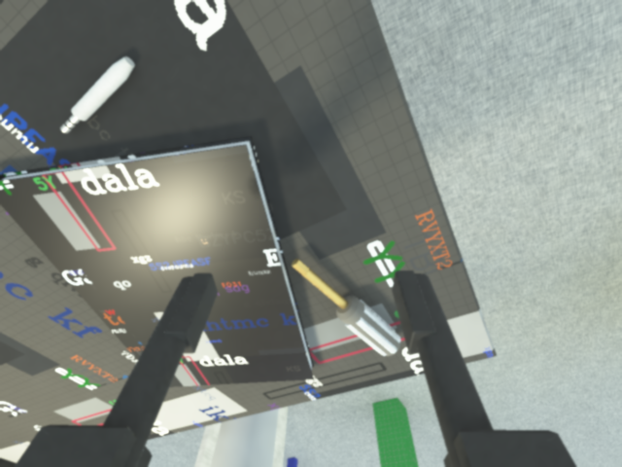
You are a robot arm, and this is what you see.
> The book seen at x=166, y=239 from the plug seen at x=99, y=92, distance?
About 7.9 centimetres.
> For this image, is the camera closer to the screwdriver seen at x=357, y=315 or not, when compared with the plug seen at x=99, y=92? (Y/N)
N
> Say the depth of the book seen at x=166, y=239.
It's about 17.5 centimetres away.
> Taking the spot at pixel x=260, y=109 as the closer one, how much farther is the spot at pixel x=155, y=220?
2.4 centimetres, approximately.
